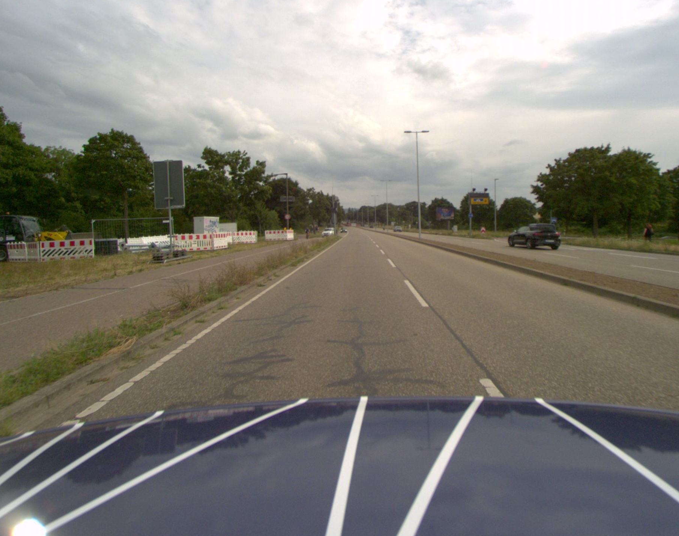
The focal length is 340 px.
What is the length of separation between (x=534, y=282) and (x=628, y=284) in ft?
8.33

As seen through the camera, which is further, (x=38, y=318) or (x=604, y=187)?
(x=604, y=187)

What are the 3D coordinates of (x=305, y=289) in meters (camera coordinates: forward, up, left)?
(9.22, -0.54, 0.85)

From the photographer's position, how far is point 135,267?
13.8 m

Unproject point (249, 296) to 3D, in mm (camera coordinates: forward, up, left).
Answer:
(8707, -665, 2162)

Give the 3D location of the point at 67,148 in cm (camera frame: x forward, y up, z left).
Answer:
(4747, 1630, 3661)

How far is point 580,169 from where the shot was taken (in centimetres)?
4017

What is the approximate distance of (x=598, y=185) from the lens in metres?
37.9

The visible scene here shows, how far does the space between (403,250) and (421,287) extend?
533 inches

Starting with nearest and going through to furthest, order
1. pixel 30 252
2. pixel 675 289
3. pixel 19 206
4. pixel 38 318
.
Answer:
pixel 38 318
pixel 675 289
pixel 30 252
pixel 19 206

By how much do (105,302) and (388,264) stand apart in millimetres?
9946

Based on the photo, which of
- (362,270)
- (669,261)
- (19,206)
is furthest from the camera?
(19,206)

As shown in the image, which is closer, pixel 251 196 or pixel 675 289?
pixel 675 289

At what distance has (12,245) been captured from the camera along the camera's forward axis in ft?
64.4

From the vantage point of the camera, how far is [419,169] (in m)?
30.8

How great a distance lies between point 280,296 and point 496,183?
49.5 metres

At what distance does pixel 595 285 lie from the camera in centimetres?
792

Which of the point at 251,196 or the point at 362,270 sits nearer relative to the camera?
the point at 362,270

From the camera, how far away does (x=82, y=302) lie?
7.91 metres

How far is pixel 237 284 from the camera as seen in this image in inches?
342

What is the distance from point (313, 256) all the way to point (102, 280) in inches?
395

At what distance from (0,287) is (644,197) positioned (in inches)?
2154

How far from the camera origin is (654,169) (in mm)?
36623
